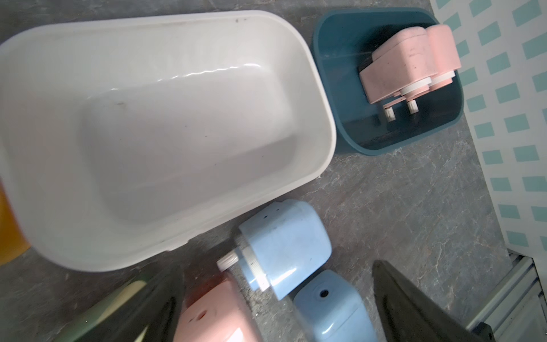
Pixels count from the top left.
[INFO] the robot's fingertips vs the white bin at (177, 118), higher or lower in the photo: lower
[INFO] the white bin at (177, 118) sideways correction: 10.6 cm to the left
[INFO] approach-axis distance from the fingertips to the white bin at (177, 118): 14.5 cm
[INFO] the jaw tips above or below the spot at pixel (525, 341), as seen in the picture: above
